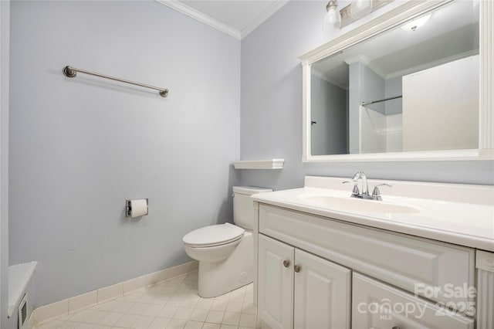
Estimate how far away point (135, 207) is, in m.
1.460
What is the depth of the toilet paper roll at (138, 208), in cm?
145.5
